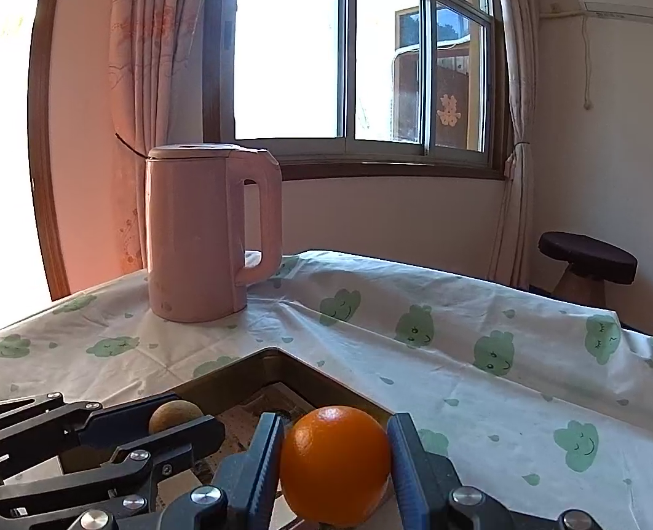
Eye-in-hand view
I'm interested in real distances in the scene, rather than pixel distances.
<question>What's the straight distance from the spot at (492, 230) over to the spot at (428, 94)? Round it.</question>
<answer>The vector from the spot at (492, 230) to the spot at (428, 94) has a length of 97cm.</answer>
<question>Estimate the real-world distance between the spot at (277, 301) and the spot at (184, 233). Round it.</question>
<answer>The distance of the spot at (277, 301) from the spot at (184, 233) is about 15cm.</answer>
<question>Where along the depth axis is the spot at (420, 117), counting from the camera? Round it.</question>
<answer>From where the picture was taken, the spot at (420, 117) is about 179cm away.</answer>
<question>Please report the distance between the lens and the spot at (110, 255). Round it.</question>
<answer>The distance between the lens and the spot at (110, 255) is 101cm.</answer>
